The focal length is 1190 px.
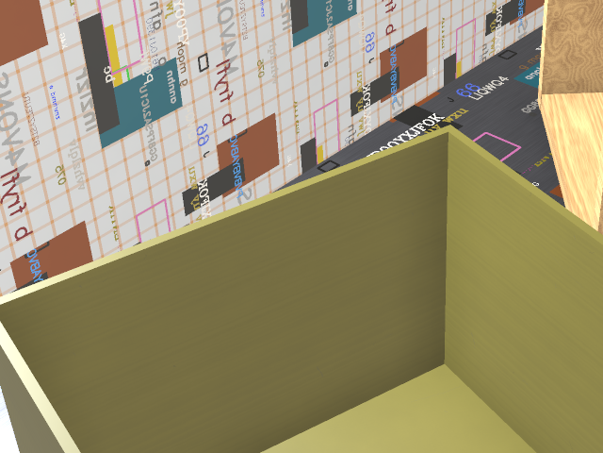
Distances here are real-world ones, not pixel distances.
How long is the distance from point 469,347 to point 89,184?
55.1cm

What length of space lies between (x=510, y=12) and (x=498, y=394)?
0.97 metres

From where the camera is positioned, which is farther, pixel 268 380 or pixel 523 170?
pixel 523 170

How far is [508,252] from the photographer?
24.33 inches

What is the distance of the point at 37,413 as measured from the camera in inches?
19.27

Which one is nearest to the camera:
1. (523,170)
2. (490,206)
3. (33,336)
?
(33,336)

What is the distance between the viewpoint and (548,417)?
0.64m

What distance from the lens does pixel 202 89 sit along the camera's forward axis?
47.24 inches

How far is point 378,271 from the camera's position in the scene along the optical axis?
654 mm

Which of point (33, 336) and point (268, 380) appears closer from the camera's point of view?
point (33, 336)

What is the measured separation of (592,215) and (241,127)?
0.53m

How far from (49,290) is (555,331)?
25.2cm

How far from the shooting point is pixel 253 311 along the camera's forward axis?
2.034 ft

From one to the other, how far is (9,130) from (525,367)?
57.5cm

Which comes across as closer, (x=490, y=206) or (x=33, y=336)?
(x=33, y=336)

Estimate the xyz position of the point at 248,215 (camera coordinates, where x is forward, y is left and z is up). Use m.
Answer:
(0.585, 0.026, 0.005)

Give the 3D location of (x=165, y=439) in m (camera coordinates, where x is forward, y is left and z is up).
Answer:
(0.633, 0.072, -0.112)

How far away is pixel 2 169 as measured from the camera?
1.06 metres

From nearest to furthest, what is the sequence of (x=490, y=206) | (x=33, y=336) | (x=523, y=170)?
(x=33, y=336)
(x=490, y=206)
(x=523, y=170)

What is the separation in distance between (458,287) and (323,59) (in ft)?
2.23

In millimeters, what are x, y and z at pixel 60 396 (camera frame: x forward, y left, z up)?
(581, 116, -82)

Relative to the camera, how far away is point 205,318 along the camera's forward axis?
1.984ft

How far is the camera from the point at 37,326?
55.2 cm
